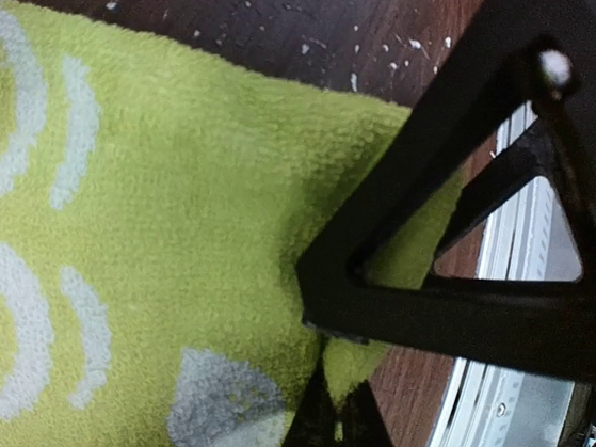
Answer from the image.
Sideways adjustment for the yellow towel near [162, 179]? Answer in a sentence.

The lateral offset of the yellow towel from the gripper fingertips is 1.3 inches left.

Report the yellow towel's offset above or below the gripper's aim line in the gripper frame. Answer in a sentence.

The vertical component of the yellow towel's offset from the gripper axis, in the wrist image, is 2.6 inches up.

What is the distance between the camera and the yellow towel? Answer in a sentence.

The range from the camera to the yellow towel is 2.4 inches.

